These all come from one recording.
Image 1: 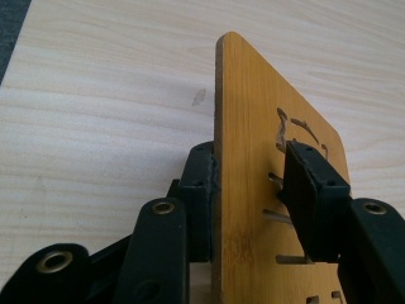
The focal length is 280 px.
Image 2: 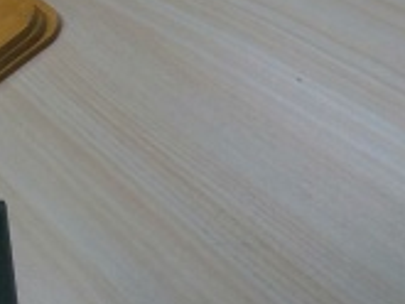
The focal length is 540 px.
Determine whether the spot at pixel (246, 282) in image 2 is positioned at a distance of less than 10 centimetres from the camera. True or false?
false
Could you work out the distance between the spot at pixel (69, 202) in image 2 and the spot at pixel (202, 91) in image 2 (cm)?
It's about 6.3 centimetres.
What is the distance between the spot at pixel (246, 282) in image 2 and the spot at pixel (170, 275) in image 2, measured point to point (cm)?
Straight line: 2.4 centimetres.
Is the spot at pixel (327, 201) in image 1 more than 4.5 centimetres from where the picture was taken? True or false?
true
